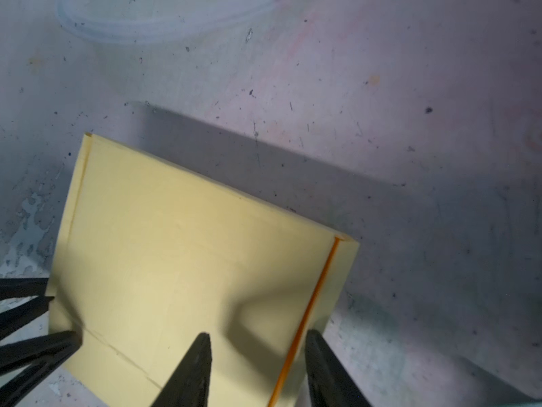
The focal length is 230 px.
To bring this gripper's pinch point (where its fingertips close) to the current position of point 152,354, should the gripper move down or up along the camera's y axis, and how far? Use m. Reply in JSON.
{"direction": "down", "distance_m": 0.020}

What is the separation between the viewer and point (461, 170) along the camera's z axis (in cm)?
12.6

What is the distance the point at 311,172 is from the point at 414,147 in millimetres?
55

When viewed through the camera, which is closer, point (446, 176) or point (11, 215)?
point (446, 176)

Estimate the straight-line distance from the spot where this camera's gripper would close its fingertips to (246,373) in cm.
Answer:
1.9

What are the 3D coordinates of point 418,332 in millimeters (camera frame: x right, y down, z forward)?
(77, 64, 125)

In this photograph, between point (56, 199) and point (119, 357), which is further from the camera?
point (56, 199)

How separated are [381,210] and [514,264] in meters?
0.062

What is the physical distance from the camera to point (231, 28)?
0.162 meters

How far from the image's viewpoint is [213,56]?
16.4 cm

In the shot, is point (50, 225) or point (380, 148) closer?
point (380, 148)

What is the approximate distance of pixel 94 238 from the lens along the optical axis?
0.412 feet

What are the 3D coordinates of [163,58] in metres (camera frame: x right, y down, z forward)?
(-0.083, -0.103, 0.174)

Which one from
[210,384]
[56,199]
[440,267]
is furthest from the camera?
[56,199]

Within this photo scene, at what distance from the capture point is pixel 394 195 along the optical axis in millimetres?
132

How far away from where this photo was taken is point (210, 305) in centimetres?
10.5

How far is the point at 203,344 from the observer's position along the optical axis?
0.082 m

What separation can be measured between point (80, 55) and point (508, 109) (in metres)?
0.303

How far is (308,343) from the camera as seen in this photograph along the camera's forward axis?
8.7 cm

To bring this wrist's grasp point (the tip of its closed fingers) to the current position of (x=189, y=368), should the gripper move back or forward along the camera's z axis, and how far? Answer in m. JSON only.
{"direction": "back", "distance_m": 0.022}

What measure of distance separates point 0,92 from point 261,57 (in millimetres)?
278

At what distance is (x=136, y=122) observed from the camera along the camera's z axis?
0.177 m

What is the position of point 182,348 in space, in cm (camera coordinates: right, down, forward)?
(-4.4, 6.7, 10.8)

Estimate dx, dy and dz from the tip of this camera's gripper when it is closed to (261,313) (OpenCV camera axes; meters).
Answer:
(0.003, -0.009, 0.007)

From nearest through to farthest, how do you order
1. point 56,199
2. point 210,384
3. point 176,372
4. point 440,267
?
point 176,372 → point 210,384 → point 440,267 → point 56,199

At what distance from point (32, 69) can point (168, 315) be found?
26.7cm

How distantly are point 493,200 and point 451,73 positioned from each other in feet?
0.213
